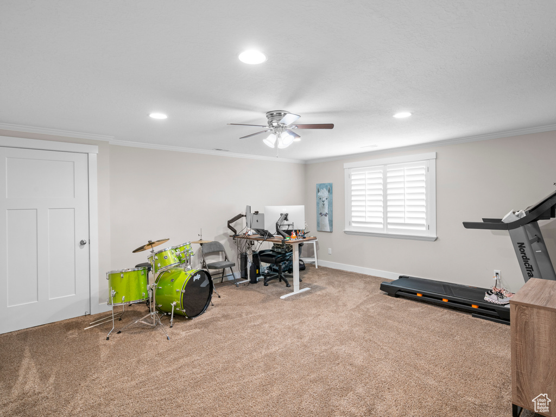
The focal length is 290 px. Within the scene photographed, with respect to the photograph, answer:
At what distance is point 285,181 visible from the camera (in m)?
6.39

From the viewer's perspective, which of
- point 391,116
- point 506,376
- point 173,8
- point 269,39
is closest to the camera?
point 173,8

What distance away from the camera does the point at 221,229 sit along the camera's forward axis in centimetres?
539

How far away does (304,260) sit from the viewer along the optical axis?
21.1ft

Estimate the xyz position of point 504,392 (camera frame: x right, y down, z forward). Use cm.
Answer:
(167, 136, 214)

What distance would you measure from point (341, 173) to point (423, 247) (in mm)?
2118

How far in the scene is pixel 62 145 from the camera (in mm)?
3662

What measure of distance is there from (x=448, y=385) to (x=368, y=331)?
1.02 meters

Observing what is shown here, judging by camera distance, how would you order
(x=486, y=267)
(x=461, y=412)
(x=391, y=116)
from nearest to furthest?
(x=461, y=412) → (x=391, y=116) → (x=486, y=267)

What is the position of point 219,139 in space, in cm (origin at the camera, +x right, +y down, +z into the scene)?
(-84, -100, 422)

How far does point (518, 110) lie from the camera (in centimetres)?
300

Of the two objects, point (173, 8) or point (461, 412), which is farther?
point (461, 412)

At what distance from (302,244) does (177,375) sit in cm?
379

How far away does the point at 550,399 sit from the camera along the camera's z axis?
5.70 ft

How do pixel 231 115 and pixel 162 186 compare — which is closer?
pixel 231 115

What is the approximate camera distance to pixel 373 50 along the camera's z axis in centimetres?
177

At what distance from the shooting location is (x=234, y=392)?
87.2 inches

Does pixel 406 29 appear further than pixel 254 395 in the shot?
No

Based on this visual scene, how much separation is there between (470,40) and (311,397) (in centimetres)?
254

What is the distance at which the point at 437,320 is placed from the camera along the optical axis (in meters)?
3.51

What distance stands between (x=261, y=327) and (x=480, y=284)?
3.30 m

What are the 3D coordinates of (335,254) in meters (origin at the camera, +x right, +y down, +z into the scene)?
(1.22, 0.97, 6.19)

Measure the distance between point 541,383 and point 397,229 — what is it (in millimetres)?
3551
